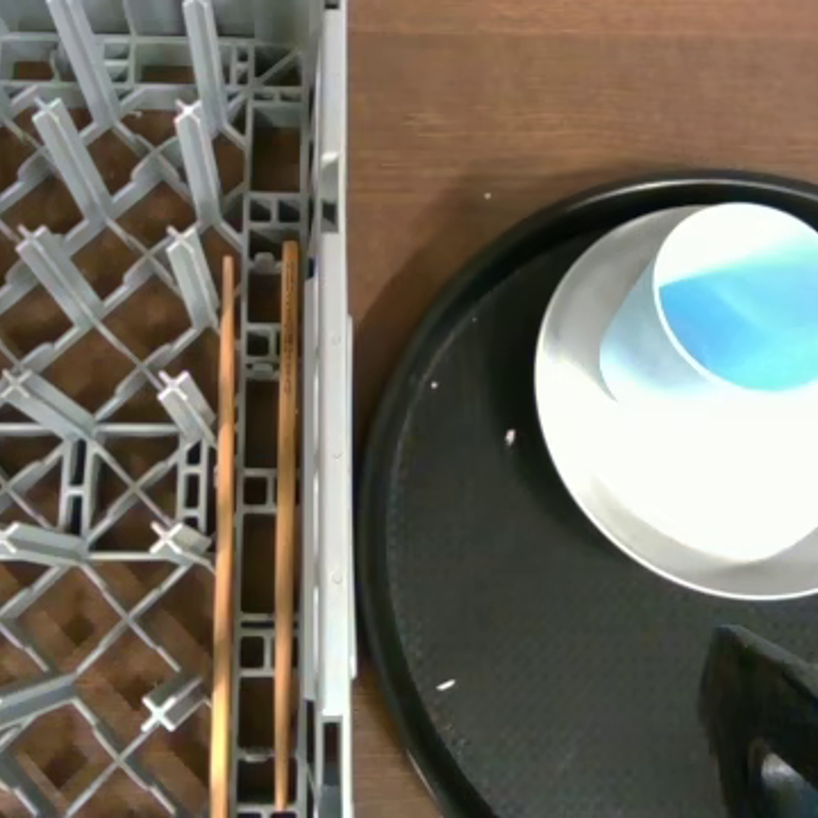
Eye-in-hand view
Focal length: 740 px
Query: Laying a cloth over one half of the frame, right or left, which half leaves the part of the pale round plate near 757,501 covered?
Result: right
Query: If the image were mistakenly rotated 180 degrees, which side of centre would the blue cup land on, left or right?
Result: left
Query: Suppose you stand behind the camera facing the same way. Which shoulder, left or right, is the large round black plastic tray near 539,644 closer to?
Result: right
